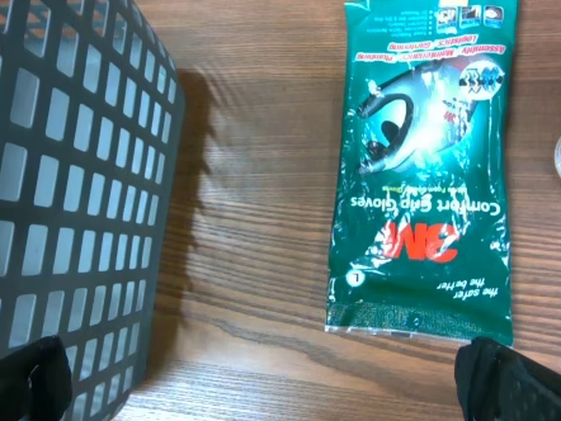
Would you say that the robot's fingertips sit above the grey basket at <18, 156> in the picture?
no
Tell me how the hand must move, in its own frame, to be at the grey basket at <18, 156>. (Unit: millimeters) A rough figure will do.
left 118 millimeters, up 11 millimeters and forward 115 millimeters
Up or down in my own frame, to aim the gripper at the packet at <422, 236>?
down
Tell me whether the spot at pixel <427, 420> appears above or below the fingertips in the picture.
below
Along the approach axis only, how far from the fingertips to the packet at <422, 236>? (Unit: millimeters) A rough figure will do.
219 millimeters
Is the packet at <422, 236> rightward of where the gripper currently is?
yes
